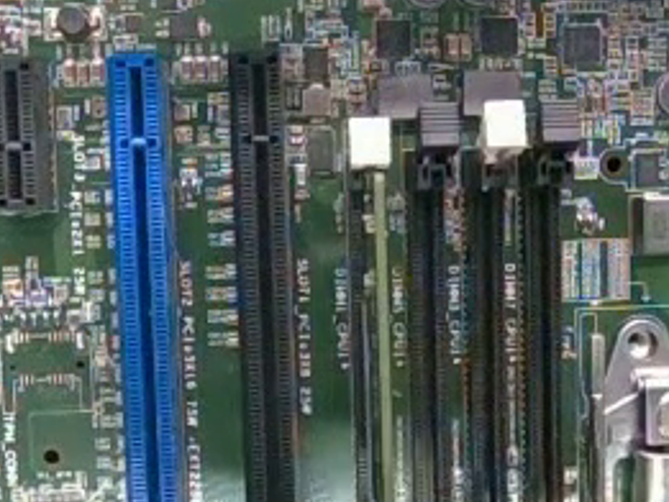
depth to the ram at pixel 388,459:
182 mm
depth to the spot at 270,375:
180 mm
depth to the spot at 652,175:
181 mm
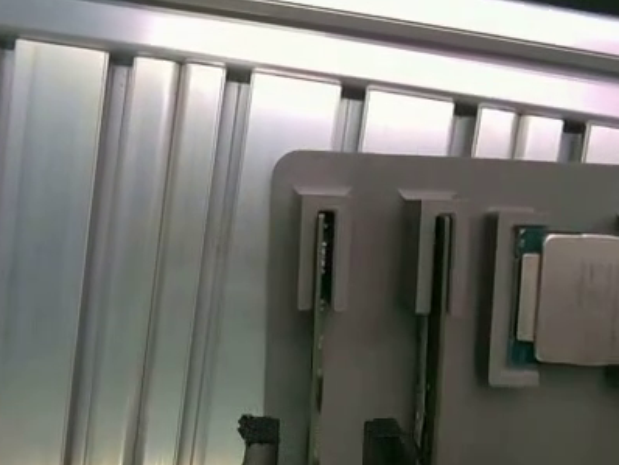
depth to the ram at pixel 316,322:
188 mm
depth to the spot at 328,153:
207 mm
depth to the grey holder tray at pixel 394,190:
208 mm
